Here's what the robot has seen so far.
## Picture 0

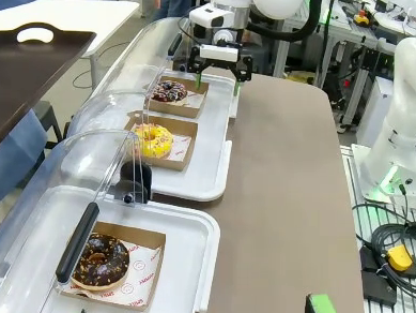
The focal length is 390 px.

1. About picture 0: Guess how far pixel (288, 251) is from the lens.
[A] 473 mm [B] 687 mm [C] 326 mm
B
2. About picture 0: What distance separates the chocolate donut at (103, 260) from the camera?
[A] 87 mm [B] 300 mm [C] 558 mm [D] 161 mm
C
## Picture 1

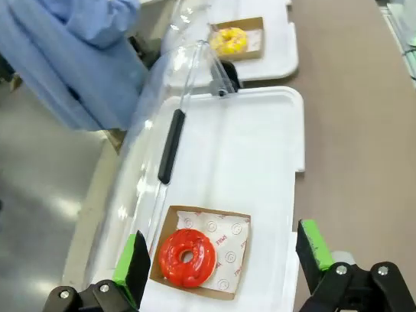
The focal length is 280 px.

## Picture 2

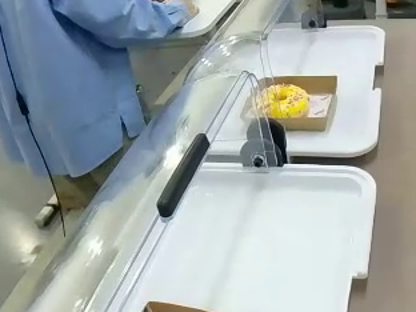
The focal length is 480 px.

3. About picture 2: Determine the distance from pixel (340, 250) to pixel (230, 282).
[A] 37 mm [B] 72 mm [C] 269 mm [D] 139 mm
D
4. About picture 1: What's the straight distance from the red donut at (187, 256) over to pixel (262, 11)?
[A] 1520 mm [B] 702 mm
B
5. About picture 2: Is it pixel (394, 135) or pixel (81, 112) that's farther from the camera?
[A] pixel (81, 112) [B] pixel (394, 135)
A
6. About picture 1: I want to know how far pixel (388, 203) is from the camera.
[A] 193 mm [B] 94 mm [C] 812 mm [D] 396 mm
D
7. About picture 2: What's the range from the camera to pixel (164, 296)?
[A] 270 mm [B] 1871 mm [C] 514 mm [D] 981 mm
C
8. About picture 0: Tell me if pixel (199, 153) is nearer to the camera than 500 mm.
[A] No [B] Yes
A
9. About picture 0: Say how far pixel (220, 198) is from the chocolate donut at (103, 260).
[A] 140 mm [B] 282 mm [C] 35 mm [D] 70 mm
B
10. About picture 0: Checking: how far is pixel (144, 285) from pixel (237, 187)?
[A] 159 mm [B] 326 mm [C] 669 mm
B
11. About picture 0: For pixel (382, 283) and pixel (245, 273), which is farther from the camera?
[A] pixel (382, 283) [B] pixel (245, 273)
A
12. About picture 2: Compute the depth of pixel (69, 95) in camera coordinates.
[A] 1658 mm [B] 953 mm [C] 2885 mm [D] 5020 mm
B
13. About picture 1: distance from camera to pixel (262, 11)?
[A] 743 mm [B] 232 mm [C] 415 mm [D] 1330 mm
A
